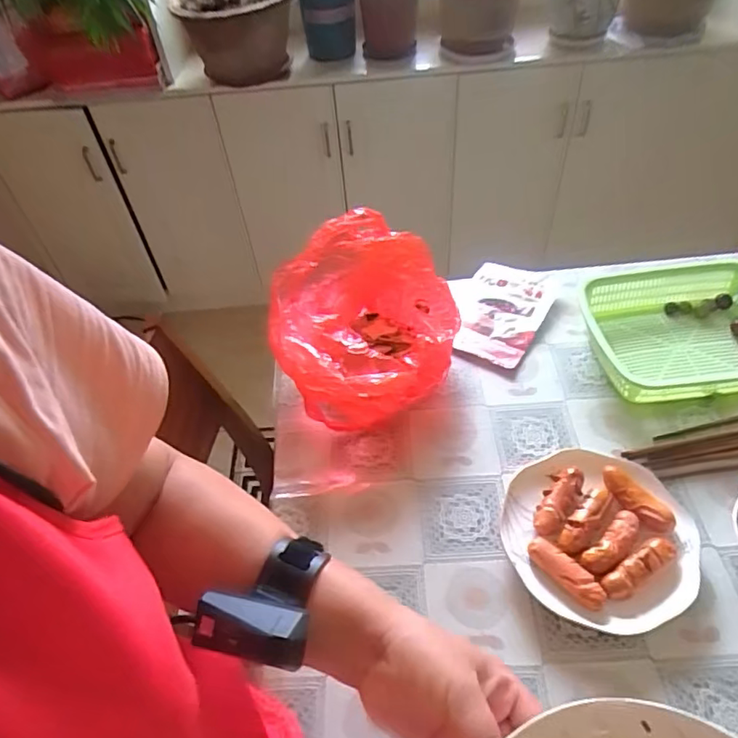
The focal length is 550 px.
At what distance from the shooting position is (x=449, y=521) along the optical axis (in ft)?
2.137

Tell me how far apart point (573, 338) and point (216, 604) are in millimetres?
662

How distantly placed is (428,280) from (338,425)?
25.2 centimetres

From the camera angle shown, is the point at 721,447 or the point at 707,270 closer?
the point at 721,447

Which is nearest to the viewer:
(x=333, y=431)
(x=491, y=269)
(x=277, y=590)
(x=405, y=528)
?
(x=277, y=590)

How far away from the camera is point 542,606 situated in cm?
58.0

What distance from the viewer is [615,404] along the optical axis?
2.451ft

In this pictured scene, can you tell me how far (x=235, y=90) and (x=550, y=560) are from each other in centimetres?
150.1

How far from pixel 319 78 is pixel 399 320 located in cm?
97.4

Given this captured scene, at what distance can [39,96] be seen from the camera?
65.25 inches

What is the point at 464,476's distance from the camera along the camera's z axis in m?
0.691

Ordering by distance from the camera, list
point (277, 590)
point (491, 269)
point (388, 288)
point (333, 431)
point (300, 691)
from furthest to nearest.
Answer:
point (491, 269) > point (388, 288) > point (333, 431) > point (300, 691) > point (277, 590)

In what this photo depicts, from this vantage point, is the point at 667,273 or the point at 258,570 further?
the point at 667,273

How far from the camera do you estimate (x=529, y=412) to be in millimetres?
749

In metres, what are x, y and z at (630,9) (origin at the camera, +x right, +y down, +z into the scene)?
(0.699, -0.963, 1.482)

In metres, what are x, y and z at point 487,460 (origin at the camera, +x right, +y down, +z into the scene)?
(0.150, 0.116, 0.703)

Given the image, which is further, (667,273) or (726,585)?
(667,273)

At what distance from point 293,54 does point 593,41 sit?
2.722ft

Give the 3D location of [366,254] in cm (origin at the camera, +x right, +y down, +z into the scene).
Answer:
(-0.4, -16.8, 81.1)

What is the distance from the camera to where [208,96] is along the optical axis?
1579mm

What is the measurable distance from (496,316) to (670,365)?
0.253 metres

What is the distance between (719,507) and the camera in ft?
2.126

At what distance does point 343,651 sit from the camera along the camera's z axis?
348mm
